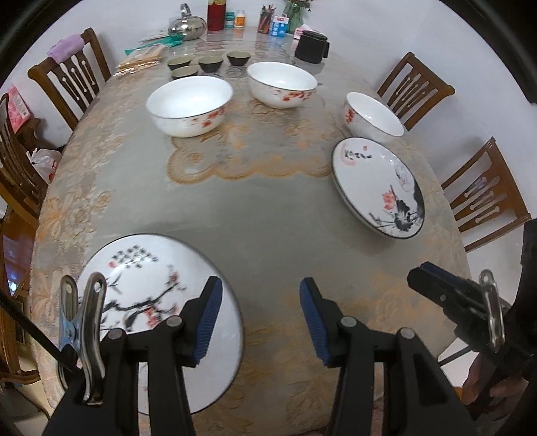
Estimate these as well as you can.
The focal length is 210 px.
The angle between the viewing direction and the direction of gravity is 27 deg.
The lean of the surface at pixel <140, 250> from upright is 44 deg.
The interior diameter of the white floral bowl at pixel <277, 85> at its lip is 12 centimetres.
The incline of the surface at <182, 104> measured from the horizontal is 41 deg.
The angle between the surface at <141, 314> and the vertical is 89 deg.
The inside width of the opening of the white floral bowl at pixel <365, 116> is 12 centimetres.
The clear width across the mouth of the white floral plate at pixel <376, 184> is 17 centimetres.
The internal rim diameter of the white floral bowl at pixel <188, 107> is 12 centimetres.
